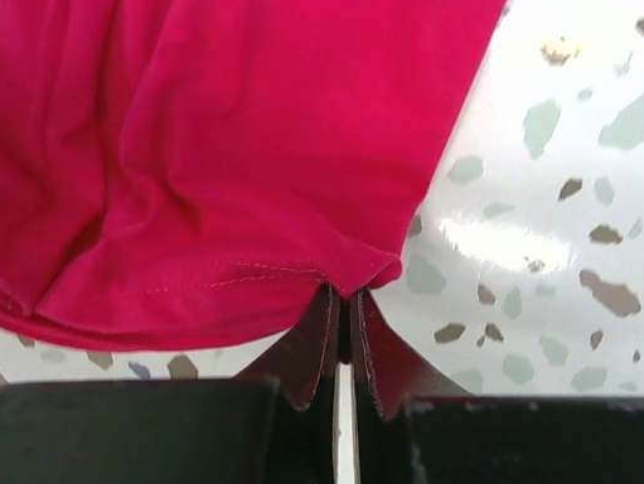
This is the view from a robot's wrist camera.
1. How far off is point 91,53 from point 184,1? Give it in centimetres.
4.3 centimetres.
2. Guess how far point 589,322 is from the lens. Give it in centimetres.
20.5 centimetres.
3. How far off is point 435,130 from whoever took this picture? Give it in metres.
0.186 metres.
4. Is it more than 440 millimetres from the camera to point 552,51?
No.
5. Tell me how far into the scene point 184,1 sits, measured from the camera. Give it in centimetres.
18.2 centimetres.
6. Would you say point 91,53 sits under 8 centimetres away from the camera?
No.
